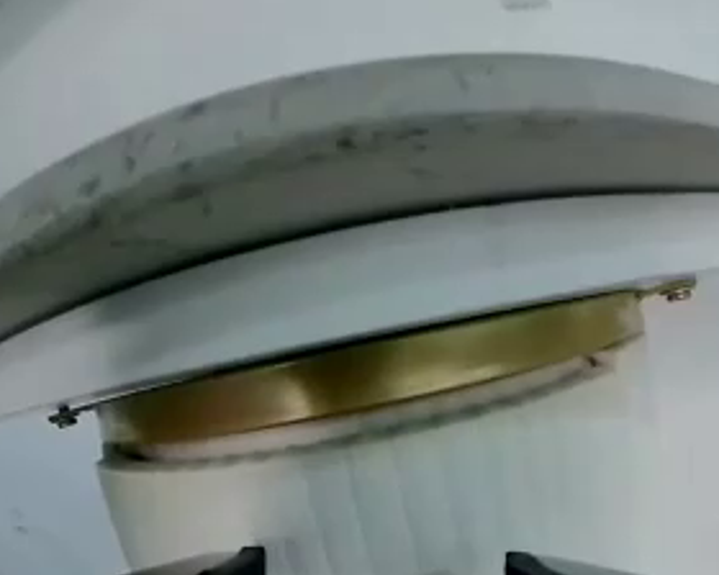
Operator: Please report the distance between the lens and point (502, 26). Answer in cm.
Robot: About 65.6 cm from the camera.
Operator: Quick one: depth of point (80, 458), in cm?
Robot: Maybe 82.5 cm.
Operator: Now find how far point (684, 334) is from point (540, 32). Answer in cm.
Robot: 59.1 cm or so.
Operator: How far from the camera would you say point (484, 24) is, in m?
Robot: Approximately 0.665 m.
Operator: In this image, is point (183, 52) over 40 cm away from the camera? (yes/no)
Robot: Yes.
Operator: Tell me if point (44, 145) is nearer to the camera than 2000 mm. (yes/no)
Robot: Yes.
